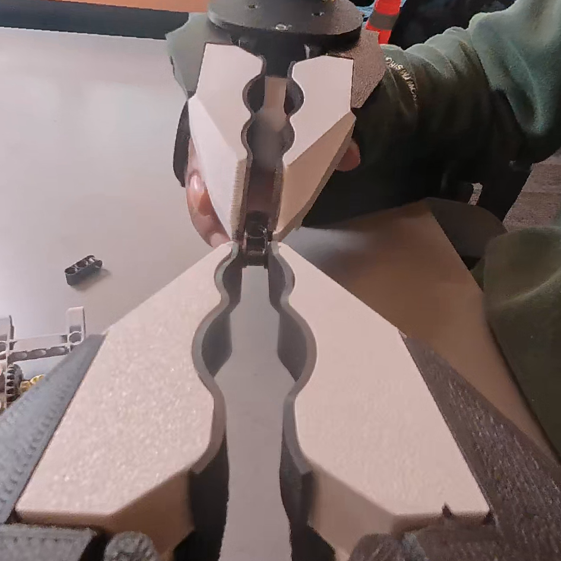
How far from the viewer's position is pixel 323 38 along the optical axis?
215 millimetres

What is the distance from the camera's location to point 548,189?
1.47 m

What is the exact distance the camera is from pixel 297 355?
0.10 meters

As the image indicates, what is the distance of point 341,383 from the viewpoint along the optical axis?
8.5cm

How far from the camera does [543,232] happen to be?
1.044 ft

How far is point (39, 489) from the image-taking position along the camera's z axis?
0.06 m

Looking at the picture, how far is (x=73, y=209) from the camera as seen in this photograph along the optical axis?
0.33 meters

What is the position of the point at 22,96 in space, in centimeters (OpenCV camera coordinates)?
(-24.8, -17.4, 44.9)

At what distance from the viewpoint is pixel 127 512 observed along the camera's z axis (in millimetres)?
62

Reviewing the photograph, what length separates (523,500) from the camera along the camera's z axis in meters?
0.07

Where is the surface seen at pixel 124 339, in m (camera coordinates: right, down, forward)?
(-0.031, 0.012, 0.093)
